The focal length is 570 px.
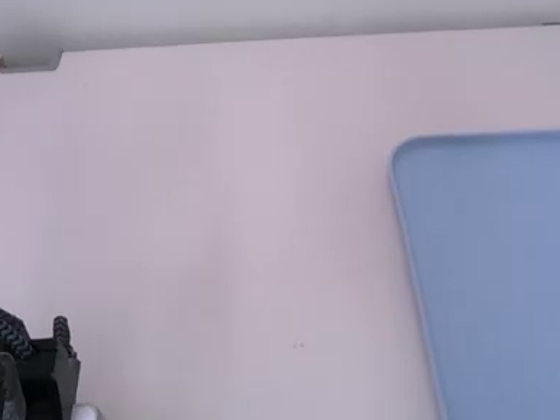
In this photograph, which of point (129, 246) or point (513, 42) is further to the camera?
point (513, 42)

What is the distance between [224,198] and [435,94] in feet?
0.757

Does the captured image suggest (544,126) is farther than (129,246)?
Yes

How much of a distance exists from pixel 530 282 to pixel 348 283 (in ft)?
0.426

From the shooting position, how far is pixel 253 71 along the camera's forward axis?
1.864 feet

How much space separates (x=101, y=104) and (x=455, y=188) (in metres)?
0.337

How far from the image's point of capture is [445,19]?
2.008 feet

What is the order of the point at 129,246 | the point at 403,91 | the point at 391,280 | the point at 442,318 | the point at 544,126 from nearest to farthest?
the point at 442,318
the point at 391,280
the point at 129,246
the point at 544,126
the point at 403,91

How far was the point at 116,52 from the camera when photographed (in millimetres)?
595

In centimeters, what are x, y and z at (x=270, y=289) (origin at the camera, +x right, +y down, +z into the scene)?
(-0.6, 5.7, 41.4)

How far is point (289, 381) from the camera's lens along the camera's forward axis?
371 millimetres

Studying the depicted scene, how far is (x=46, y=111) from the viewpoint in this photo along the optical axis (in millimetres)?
540

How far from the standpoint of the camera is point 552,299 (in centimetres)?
39.4

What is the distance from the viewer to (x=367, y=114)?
1.715ft

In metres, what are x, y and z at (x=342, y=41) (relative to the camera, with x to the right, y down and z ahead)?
(0.067, -0.181, 0.595)

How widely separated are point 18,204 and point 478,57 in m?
0.459

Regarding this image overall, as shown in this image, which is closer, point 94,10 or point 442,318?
point 442,318

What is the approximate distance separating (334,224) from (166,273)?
0.133 meters

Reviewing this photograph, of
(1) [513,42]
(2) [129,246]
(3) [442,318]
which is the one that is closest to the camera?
(3) [442,318]

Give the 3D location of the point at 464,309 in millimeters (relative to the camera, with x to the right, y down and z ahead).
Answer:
(127, 68, 392)

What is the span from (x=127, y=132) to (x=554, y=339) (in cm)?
38.7

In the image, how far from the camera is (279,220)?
1.481ft

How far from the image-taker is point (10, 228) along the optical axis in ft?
1.492
